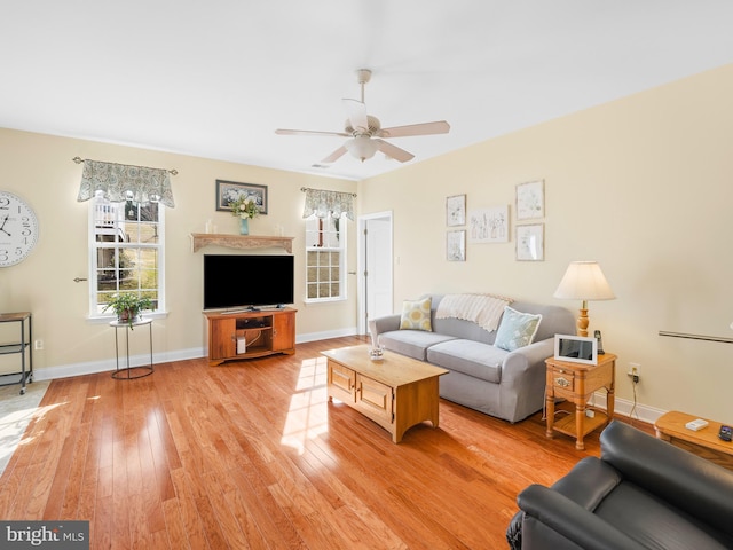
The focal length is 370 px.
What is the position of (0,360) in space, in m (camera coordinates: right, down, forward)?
(-3.86, 0.90, 3.92)

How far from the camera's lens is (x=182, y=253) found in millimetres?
4844

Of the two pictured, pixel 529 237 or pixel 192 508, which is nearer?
pixel 192 508

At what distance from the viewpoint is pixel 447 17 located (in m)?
2.16

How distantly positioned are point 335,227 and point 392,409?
3.97 meters

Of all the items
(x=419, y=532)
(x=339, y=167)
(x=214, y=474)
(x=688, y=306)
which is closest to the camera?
(x=419, y=532)

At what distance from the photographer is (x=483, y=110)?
11.3ft

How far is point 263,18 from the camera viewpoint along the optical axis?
2.18 metres

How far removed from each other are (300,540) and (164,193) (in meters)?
4.26

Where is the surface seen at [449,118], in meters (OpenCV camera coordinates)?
(0.81, -1.53, 3.64)

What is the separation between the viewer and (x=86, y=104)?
333cm

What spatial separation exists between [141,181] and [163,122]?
108cm

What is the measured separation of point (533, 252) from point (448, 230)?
1203 mm

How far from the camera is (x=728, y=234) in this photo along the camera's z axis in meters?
2.64

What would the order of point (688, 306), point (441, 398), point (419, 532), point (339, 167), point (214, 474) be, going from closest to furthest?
1. point (419, 532)
2. point (214, 474)
3. point (688, 306)
4. point (441, 398)
5. point (339, 167)

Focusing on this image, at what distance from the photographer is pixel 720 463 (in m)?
2.05

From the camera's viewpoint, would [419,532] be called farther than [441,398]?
No

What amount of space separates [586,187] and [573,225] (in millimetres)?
356

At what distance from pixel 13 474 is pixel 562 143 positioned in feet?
16.3

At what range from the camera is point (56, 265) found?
13.5 feet

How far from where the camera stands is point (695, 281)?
2.79 m

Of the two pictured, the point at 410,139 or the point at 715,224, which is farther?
the point at 410,139

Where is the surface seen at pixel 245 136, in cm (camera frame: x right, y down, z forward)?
(-136, -156, 419)
